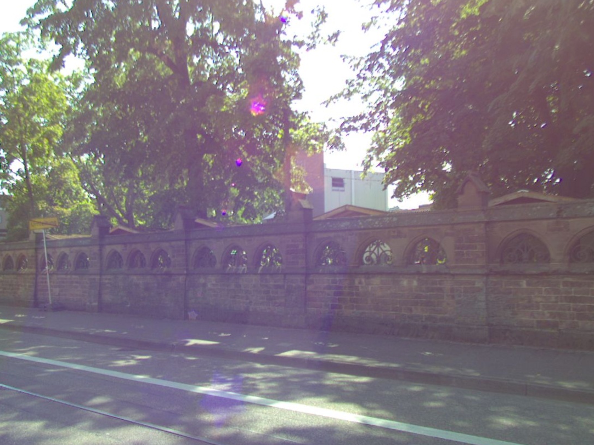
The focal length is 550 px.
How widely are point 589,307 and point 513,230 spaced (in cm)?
155

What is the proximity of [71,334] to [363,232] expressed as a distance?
22.6 feet

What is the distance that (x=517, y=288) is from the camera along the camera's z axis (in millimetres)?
9584

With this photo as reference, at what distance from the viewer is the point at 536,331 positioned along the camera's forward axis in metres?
9.39

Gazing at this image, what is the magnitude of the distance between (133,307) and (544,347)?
9.85m

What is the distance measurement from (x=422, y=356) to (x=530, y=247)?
2.80 metres

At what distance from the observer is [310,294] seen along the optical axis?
1159cm

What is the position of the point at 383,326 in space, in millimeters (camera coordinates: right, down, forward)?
(1598, 1934, 10706)

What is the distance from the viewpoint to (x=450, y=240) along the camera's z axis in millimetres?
10249

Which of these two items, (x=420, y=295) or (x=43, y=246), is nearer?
(x=420, y=295)

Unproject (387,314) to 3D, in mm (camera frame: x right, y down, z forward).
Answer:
(1669, 1712, 10723)

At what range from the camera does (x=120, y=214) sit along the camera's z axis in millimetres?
39301

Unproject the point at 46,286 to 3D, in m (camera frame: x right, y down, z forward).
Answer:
(-8.16, 2.02, 16.78)

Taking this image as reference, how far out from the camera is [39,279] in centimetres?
1697

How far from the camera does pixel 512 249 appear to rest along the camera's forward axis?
10063 mm

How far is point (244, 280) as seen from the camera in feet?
41.1

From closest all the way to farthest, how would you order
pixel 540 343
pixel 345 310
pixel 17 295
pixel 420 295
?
pixel 540 343 < pixel 420 295 < pixel 345 310 < pixel 17 295

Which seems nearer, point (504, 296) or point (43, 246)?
point (504, 296)

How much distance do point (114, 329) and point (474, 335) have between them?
784 centimetres

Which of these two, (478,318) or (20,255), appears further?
(20,255)

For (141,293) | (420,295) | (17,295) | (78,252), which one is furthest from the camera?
(17,295)

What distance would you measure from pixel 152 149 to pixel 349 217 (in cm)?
963

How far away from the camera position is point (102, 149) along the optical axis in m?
18.0
